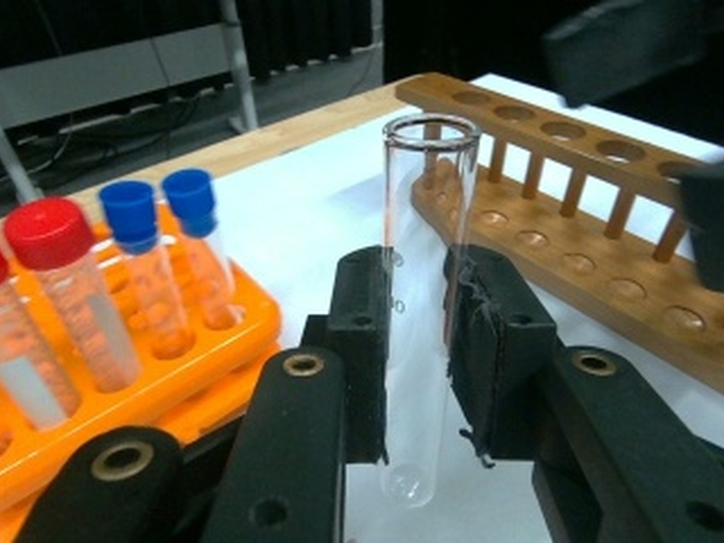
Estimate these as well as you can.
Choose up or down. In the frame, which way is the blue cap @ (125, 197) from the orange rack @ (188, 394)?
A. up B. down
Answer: A
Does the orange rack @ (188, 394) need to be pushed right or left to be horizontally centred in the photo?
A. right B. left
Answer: A
